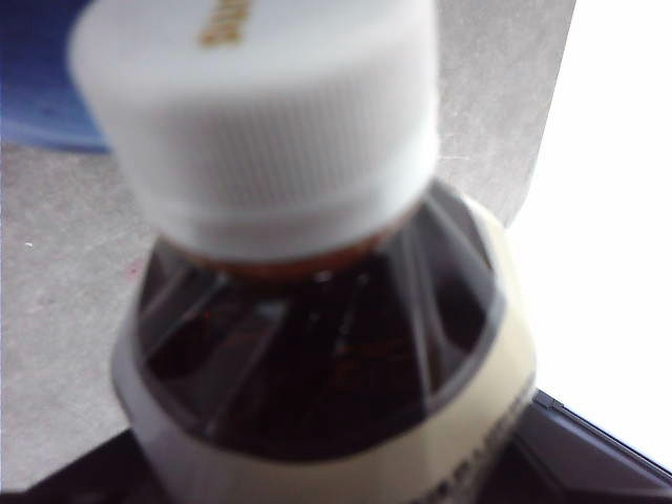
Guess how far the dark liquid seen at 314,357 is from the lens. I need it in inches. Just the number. 2.4
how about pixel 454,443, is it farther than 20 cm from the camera No.
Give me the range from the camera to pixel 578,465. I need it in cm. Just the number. 7.1
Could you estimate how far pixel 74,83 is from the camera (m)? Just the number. 0.162
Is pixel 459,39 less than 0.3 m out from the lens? No.
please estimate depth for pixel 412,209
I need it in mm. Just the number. 96
